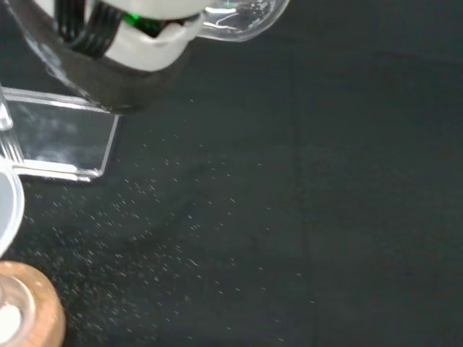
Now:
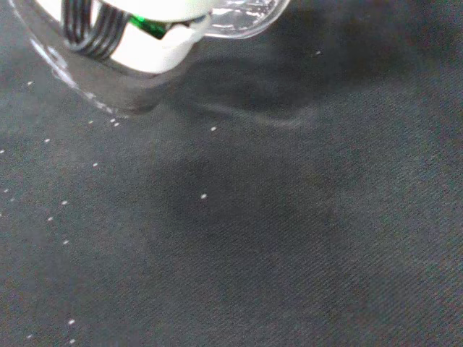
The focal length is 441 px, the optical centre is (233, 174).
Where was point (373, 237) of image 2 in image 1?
[322, 244]
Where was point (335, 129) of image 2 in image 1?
[311, 210]
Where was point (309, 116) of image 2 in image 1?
[303, 205]
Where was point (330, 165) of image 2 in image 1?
[309, 222]
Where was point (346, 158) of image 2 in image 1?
[314, 220]
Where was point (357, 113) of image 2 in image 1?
[318, 206]
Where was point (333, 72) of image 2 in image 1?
[311, 191]
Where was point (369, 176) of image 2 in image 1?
[321, 226]
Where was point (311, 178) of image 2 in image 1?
[303, 225]
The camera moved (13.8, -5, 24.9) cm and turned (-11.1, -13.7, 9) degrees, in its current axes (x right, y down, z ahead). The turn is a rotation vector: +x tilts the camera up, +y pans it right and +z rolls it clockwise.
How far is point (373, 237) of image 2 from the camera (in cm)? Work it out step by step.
Match in image 1: (322, 244)
Lens distortion: small
With the camera's turn undone = (322, 244) rotated by (11.1, 13.7, -9) degrees = (442, 136)
Disparity in y = 136 - 237 = -101 px
Pixels from centre = 136 - 174 = -38 px
Depth = (focal length × move down - pixels from centre × move ahead) / disparity = (441 × (-5) - (-38) × 24.9) / (-101) = (-2205 - (-946.2)) / (-101) = -1258.8 / (-101) = 12.5 cm
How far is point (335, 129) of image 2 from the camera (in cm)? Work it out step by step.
Match in image 1: (311, 210)
Lens distortion: small
With the camera's turn undone = (311, 210) rotated by (11.1, 13.7, -9) degrees = (426, 101)
Disparity in x = 426 - 335 = 91 px
Pixels from centre = 426 - 233 = 193 px
Depth = (focal length × move right - pixels from centre × move ahead) / disparity = (441 × 13.8 - 193 × 24.9) / 91 = (6085.8 - 4805.7) / 91 = 1280.1 / 91 = 14.1 cm
